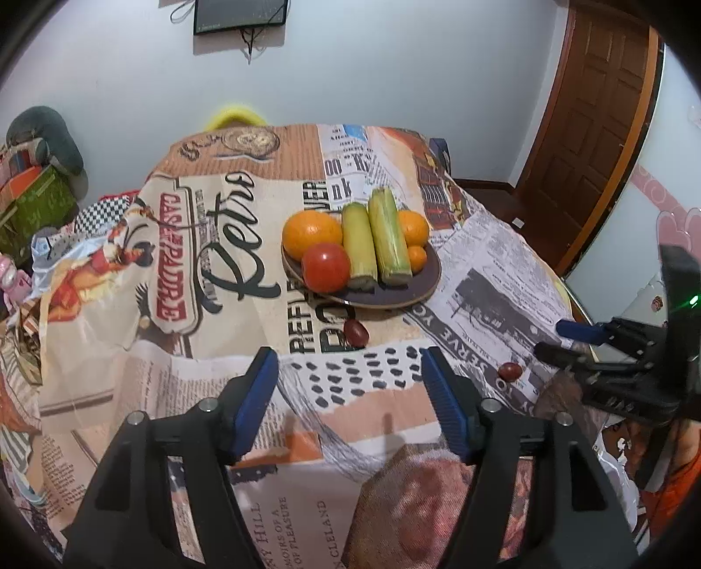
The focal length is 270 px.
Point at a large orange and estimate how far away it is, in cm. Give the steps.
Position in the image: (307, 228)
Edge pixels: (282, 243), (337, 221)
Apparent size = sqrt((337 - 282)^2 + (243 - 221)^2) = 59 px
True size: about 6.5 cm
Distance from the camera = focal length * true size / apparent size = 270 * 6.5 / 59 = 29.7 cm
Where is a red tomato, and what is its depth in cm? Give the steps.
Position in the image: (324, 261)
Edge pixels: (323, 243), (328, 293)
Apparent size = sqrt((328 - 323)^2 + (293 - 243)^2) = 50 px
True size: about 4.7 cm
Distance from the camera = focal length * true size / apparent size = 270 * 4.7 / 50 = 25.4 cm
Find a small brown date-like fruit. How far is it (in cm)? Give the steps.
Position in the image: (356, 335)
Edge pixels: (347, 320), (364, 346)
Apparent size = sqrt((364 - 347)^2 + (346 - 320)^2) = 31 px
True size: about 3.0 cm
Distance from the camera = focal length * true size / apparent size = 270 * 3.0 / 31 = 26.1 cm
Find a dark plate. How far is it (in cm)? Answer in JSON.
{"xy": [385, 297], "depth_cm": 28.1}
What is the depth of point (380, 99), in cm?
118.0
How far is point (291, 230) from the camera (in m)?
0.274
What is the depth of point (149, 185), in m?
0.326
